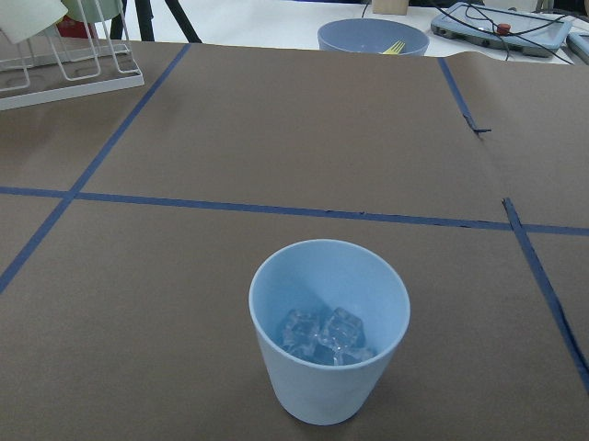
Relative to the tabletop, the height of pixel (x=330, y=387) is 6.4 cm.
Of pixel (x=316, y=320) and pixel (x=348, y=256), pixel (x=316, y=320) is lower.
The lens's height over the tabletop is 24.7 cm.
